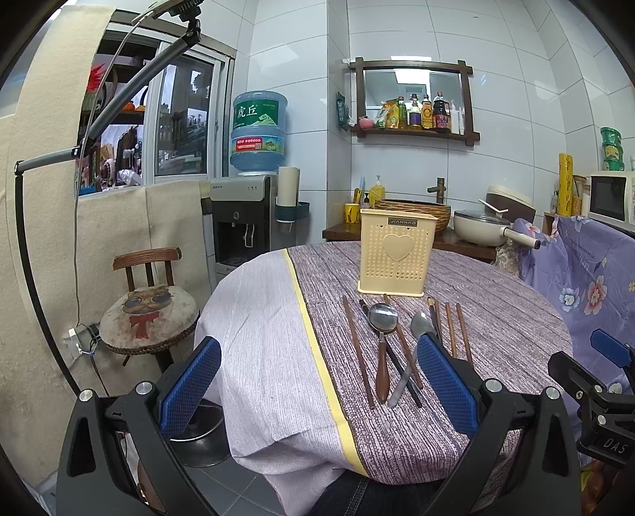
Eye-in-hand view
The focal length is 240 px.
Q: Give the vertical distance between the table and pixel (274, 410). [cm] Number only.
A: 0.0
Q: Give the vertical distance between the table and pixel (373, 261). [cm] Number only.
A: 6.4
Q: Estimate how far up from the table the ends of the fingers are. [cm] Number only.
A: 12.1
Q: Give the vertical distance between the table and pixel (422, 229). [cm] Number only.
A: 13.1
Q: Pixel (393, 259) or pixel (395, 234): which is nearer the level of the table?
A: pixel (393, 259)
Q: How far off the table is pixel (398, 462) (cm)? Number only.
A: 0.0
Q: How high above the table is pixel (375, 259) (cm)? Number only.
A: 6.9
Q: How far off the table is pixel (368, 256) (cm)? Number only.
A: 7.2
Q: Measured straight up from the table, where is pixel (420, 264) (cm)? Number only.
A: 6.5
